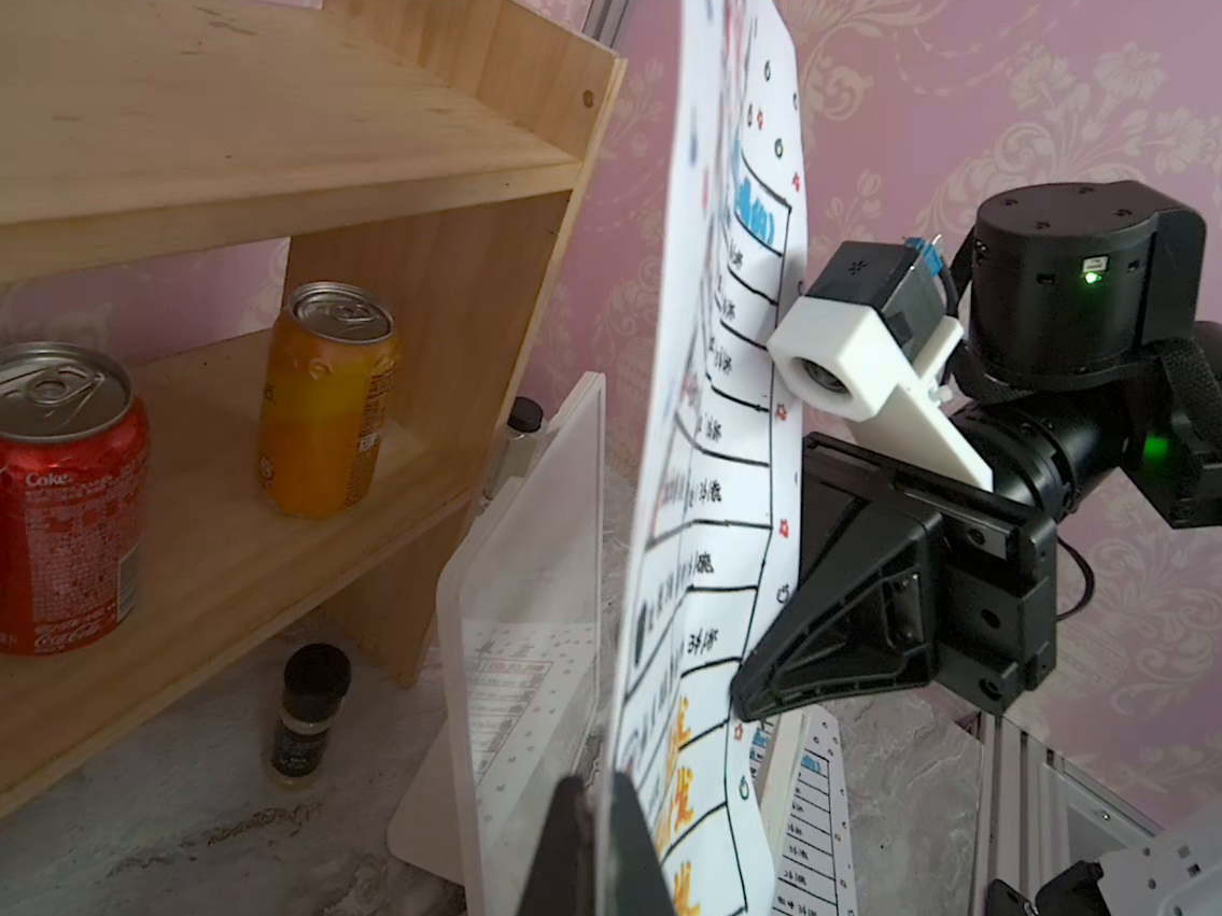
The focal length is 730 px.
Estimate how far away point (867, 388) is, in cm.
21.8
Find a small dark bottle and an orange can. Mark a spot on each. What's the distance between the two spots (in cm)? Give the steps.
Small dark bottle: pixel (308, 705), depth ≈ 46.2 cm
Orange can: pixel (324, 397), depth ≈ 36.4 cm
Difference in the image plane ≈ 19.0 cm
Depth difference = 46.2 - 36.4 = 9.8 cm
Distance = √(difference in the image plane² + depth difference²) = √(19.0² + 9.8²) = 21.4 cm
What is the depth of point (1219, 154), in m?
0.604
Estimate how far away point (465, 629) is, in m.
0.328
